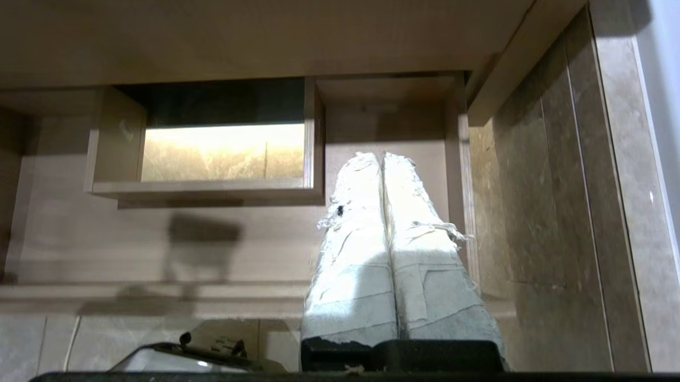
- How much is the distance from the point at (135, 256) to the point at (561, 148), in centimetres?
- About 78.3 cm.
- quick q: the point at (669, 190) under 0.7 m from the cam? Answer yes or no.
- Yes.
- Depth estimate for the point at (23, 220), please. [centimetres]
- About 77.0 cm.
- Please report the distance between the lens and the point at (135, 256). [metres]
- About 0.739 m.
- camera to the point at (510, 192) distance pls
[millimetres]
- About 695 mm.
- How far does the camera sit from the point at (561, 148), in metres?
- About 0.496 m.
